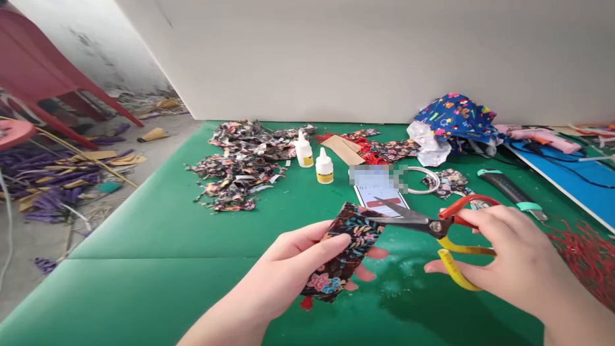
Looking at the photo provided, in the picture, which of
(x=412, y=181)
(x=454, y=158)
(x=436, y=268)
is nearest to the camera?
(x=436, y=268)

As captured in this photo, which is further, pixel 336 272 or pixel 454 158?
pixel 454 158

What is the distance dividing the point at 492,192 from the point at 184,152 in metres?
0.63

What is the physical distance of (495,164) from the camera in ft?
1.24

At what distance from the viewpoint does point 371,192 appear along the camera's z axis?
0.35 metres

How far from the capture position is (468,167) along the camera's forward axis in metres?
0.38

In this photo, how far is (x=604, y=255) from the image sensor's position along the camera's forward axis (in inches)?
8.14

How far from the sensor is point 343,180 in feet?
1.26

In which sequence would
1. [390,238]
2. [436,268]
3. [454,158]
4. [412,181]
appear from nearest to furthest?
[436,268] → [390,238] → [412,181] → [454,158]

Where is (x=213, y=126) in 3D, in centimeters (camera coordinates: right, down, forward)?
(-21.6, -14.6, 57.7)

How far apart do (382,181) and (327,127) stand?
10.40 inches

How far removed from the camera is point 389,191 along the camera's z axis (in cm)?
34.4

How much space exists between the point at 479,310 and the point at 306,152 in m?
0.39

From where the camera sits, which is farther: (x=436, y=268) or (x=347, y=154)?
(x=347, y=154)

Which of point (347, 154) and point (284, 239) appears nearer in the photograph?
point (284, 239)

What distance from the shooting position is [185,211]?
14.68 inches

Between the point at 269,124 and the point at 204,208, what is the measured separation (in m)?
0.33

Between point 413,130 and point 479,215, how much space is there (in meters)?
0.39

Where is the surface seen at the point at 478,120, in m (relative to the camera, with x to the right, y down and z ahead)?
(0.365, -0.152, 0.386)

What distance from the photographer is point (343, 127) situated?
0.55 metres

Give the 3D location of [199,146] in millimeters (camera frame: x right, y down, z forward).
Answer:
(-222, -74, 518)

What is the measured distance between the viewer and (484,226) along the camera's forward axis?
0.13 metres

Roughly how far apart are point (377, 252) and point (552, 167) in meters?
0.48
